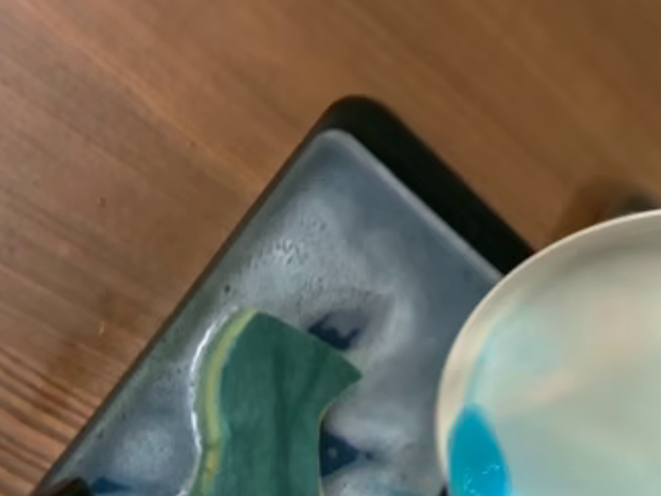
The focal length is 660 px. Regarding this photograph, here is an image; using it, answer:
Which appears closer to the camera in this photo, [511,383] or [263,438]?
[511,383]

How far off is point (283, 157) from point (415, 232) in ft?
0.280

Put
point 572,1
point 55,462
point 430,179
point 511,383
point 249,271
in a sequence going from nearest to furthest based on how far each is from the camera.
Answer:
point 511,383 → point 55,462 → point 249,271 → point 430,179 → point 572,1

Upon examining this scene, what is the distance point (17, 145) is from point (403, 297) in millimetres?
198

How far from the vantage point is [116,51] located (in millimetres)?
332

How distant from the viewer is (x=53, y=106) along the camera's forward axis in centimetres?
31.7

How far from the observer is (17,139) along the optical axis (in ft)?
1.014

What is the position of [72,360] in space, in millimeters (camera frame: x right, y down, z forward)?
(-110, 49, 302)

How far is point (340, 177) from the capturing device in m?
0.366

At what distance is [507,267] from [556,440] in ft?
0.627

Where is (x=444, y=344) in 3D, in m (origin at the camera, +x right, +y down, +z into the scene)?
(0.066, 0.056, 0.375)

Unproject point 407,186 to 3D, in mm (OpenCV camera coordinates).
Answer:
(46, -36, 384)

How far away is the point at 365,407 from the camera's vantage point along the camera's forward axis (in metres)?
0.349

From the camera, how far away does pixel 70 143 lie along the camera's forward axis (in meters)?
0.317

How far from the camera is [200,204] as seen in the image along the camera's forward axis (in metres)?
0.336

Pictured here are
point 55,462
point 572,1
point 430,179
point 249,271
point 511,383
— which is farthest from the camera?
point 572,1

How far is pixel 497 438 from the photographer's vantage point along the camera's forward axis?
0.754ft

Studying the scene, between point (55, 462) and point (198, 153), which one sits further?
point (198, 153)

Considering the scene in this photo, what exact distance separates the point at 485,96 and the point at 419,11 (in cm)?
6.6

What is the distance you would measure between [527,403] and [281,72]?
0.225m

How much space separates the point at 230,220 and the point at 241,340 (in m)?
0.067

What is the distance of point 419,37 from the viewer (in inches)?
15.98
